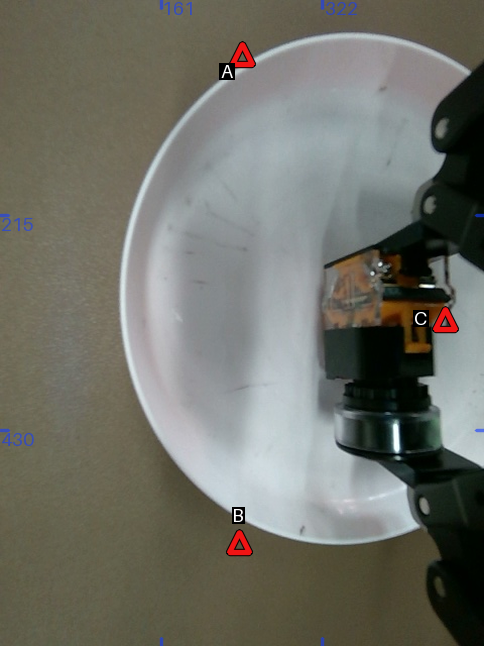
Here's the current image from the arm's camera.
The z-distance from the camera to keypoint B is 157mm.
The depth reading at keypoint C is 126mm.
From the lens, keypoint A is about 143mm away.
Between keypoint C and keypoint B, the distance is 117mm.
